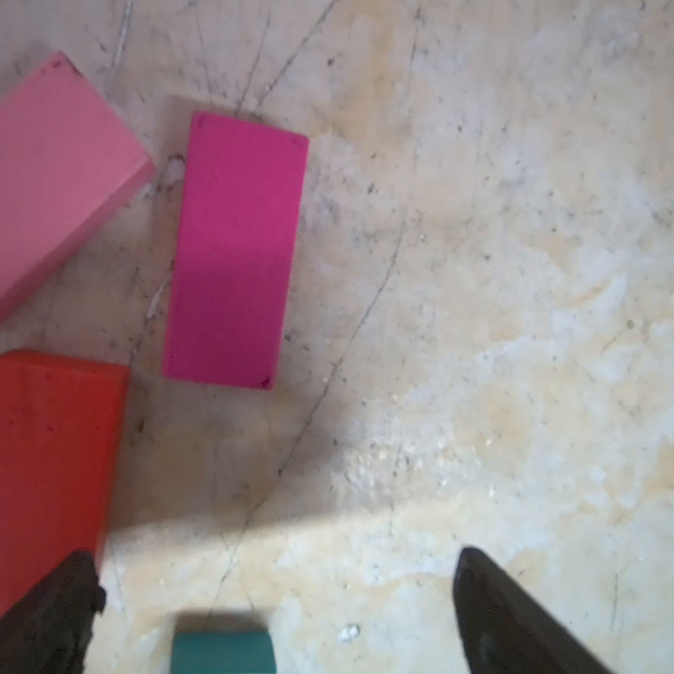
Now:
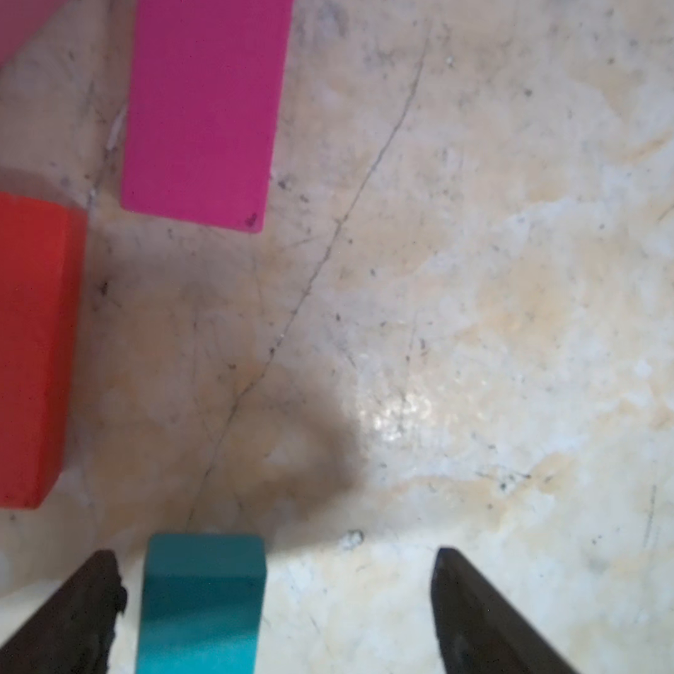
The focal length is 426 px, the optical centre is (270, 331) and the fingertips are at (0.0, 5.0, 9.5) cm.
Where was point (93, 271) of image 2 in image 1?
[133, 413]
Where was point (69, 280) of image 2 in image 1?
[113, 422]
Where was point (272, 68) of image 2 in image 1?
[281, 268]
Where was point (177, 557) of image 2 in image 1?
[197, 652]
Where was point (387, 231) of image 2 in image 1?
[375, 370]
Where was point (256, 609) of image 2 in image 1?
out of view
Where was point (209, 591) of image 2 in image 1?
out of view
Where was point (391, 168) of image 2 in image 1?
[377, 321]
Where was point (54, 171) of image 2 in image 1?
[104, 336]
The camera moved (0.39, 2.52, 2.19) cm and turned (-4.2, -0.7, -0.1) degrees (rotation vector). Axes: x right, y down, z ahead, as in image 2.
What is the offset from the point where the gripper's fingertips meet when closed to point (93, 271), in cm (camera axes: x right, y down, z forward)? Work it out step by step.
Match in image 1: (133, 413)
Lens distortion: small, but non-square pixels can throw off triangulation
Depth by eye ≈ 9.7 cm
Right of the camera = (x - centre x) · depth / focal length = (93 - 270) · 9.7 / 426 = -4.0 cm
Down from the camera = (y - centre y) · depth / focal length = (271 - 331) · 9.7 / 426 = -1.4 cm
From the fingertips = (right, down, depth) - fingertips = (-4.0, -1.4, 9.7) - (0.0, 5.0, 9.5) = (-4.0, -6.4, 0.2) cm
Between the fingers? no
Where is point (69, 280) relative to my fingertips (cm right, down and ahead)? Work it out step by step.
Match in image 1: (113, 422)
Lens distortion: small, but non-square pixels can throw off triangulation
Depth by eye ≈ 8.7 cm
Right of the camera = (x - centre x) · depth / focal length = (69 - 270) · 8.7 / 426 = -4.1 cm
Down from the camera = (y - centre y) · depth / focal length = (280 - 331) · 8.7 / 426 = -1.0 cm
From the fingertips = (right, down, depth) - fingertips = (-4.1, -1.0, 8.7) - (0.0, 5.0, 9.5) = (-4.1, -6.0, -0.8) cm
Between the fingers? no
